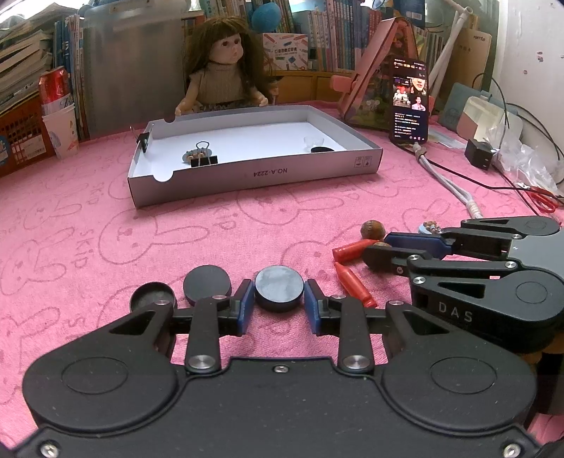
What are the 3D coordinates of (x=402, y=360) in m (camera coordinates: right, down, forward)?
(0.032, 0.036, 0.056)

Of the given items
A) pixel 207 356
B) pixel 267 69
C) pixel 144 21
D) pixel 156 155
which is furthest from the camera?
pixel 267 69

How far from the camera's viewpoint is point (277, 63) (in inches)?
21.48

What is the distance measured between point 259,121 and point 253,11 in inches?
12.37

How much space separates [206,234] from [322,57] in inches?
23.18

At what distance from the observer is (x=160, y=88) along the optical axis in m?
0.470

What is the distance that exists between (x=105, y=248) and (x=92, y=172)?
201 millimetres

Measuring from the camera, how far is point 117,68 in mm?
407

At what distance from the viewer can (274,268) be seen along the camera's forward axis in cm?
17.2

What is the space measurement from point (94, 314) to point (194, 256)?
9.4cm

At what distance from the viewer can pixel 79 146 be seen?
1.351ft

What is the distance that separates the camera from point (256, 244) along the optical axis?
0.215 meters

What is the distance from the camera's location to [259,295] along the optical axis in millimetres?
160

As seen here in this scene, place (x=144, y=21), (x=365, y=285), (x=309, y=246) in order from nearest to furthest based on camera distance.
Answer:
(x=365, y=285) → (x=309, y=246) → (x=144, y=21)

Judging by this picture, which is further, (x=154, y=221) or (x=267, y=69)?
(x=267, y=69)

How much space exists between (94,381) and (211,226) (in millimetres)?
192

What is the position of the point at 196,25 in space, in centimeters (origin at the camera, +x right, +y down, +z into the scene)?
(-18.0, -42.1, 42.5)

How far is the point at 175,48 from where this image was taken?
1.445 feet

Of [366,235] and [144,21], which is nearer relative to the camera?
[366,235]

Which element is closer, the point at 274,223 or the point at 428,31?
the point at 274,223

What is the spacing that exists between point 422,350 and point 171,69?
23.87 inches

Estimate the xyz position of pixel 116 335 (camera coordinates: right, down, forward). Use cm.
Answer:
(-5.0, 3.4, 6.2)

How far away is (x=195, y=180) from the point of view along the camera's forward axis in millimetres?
252
